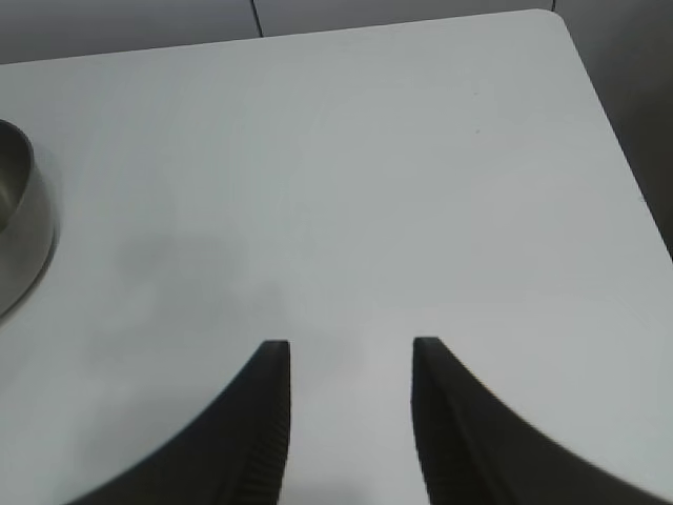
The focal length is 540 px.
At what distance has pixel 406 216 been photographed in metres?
0.399

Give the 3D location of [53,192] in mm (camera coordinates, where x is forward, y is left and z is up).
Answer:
(444, 234, 40)

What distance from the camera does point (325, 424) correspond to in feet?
0.999

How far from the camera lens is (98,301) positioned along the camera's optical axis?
1.213 feet

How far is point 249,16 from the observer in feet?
1.949

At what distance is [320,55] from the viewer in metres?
0.548

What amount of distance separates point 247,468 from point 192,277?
316mm

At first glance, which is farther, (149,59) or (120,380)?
(149,59)

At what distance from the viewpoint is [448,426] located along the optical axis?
0.090 metres

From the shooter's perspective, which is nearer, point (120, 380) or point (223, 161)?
point (120, 380)

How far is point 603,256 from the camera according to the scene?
0.365 metres

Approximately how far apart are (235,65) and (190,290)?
10.77 inches

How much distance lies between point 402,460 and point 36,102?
0.476 meters

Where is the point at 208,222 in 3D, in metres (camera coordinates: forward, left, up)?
(0.410, 0.100, 0.014)

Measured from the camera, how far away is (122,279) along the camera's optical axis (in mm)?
381

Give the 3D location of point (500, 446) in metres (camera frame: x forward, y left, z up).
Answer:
(0.076, -0.022, -0.029)

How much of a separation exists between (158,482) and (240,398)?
2.5cm

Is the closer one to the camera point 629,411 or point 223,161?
point 629,411

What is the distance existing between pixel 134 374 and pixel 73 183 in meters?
0.197

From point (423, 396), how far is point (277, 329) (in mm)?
247

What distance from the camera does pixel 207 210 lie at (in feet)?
1.369
